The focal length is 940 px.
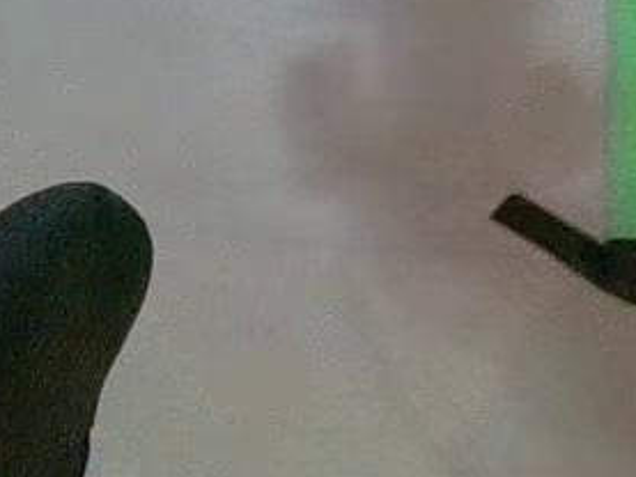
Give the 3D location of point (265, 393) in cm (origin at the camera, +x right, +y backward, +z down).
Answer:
(-2.4, -44.9, 7.2)

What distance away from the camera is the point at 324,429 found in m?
0.460

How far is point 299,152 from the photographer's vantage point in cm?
34.6

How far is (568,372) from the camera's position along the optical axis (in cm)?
39.4

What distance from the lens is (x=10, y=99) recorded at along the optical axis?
0.357 m

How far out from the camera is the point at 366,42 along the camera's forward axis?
307 mm

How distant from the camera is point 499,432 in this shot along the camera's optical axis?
0.433 meters

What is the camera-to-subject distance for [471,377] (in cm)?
41.0

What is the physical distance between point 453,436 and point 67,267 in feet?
1.248

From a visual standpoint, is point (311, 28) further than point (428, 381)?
No

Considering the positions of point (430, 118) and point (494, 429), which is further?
point (494, 429)

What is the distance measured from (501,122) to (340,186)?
0.068 m

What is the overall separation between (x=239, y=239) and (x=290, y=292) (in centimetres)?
3.3

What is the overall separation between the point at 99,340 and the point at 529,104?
24.4 cm

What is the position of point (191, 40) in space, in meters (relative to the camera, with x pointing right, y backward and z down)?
(-0.043, -0.321, -0.069)

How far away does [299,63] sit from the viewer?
318 mm

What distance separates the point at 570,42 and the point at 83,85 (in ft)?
0.574

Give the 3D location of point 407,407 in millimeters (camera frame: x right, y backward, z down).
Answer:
(41, -434, 77)

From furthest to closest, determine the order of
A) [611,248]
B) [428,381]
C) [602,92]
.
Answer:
1. [428,381]
2. [611,248]
3. [602,92]

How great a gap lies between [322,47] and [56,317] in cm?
24.5

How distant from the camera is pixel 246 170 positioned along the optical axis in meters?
0.357

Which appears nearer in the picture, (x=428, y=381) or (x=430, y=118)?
(x=430, y=118)

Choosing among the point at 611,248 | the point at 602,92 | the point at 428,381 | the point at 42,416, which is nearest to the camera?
the point at 42,416
